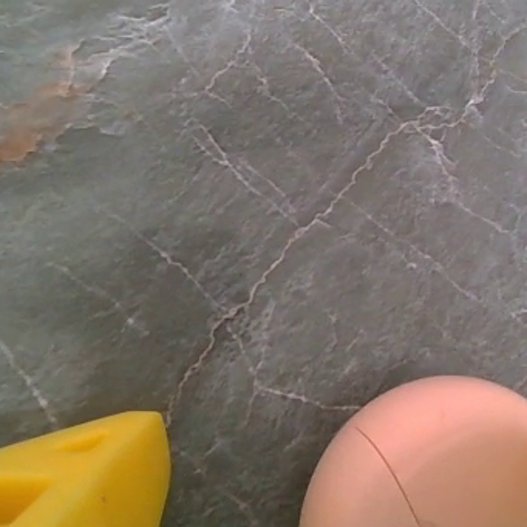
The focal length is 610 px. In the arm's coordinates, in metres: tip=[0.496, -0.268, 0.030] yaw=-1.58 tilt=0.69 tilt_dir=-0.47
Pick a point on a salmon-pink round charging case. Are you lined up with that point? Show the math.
Salmon-pink round charging case: pixel (430, 484)
Going straight down, the gripper lands at: (360, 441)
Gap right in the picture ≈ 0.008 m
Gap up in the picture ≈ -0.005 m
Picture right, in the arm's axes = (cos(yaw), sin(yaw)) = (cos(-1.58), sin(-1.58)) = (-0.009, -1.000)
Picture up, in the arm's axes = (-sin(yaw), cos(yaw)) = (1.000, -0.009)
Move = gap right × picture right + gap up × picture up = 0.008 × (-0.009, -1.000) + (-0.005) × (1.000, -0.009) = (-0.005, -0.008) m
New position = tip + move = (0.496, -0.268) + (-0.005, -0.008) = (0.491, -0.276) m
Length of the move = √((-0.005)² + (-0.008)²) = 0.009 m
Lined up (within 0.02 m)? 0.009 < 0.02, so yes
